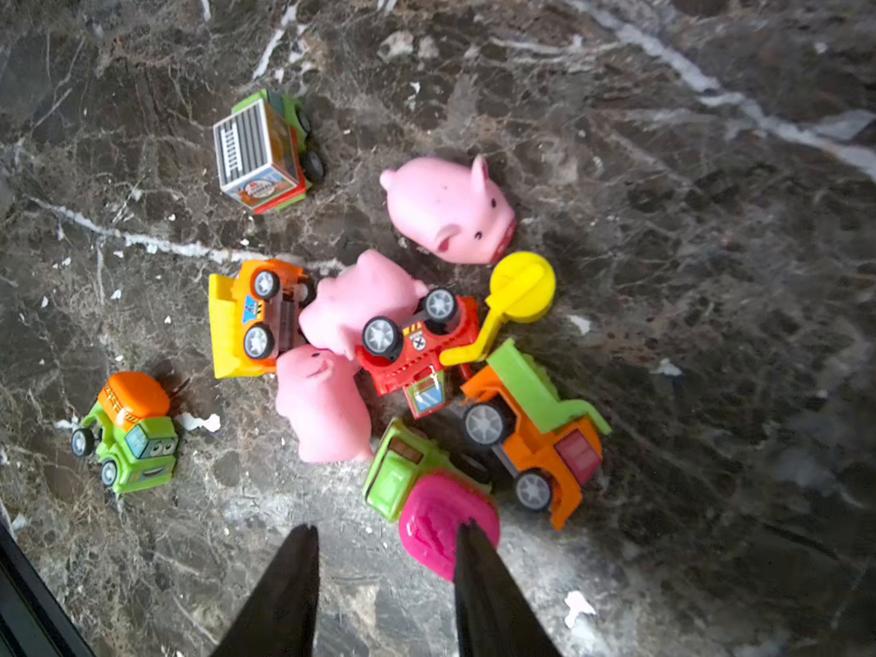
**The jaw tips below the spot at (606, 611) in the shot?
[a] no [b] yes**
[a] no

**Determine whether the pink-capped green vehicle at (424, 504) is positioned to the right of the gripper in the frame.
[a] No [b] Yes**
[b] Yes

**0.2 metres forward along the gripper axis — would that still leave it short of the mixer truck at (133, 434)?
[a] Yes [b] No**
[b] No

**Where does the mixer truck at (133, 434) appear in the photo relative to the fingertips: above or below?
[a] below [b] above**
[b] above

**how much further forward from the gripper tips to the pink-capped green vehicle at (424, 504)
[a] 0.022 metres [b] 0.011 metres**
[a] 0.022 metres

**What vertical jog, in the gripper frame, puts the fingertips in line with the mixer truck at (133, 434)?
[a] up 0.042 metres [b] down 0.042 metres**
[b] down 0.042 metres

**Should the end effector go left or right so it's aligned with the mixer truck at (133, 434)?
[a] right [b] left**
[b] left

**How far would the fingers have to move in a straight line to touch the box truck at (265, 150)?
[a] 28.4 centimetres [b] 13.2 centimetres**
[b] 13.2 centimetres

